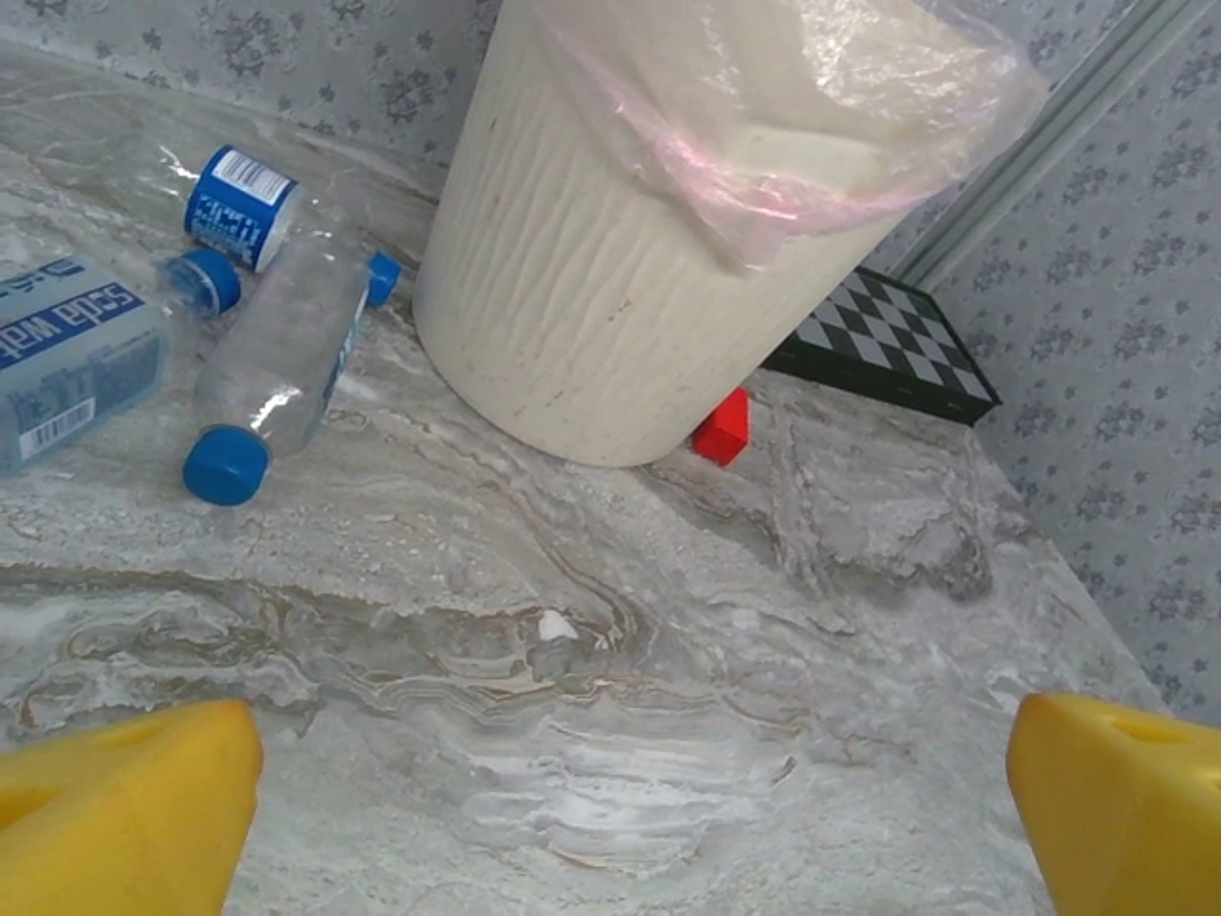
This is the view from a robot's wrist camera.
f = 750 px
**Question:** If a marble started at the black-and-white checkerboard near (870, 323) and rolled straight toward the right edge of the photo, would it cross the photo's centre line?
**Answer:** no

**Question:** If the image were mistakenly rotated 180 degrees, which side of centre would the black-and-white checkerboard near (870, 323) land on, left or right?
**Answer:** left

**Question:** In standard image coordinates, is the x value of the bottle near (264, 386) less than half the image width?
**Answer:** yes

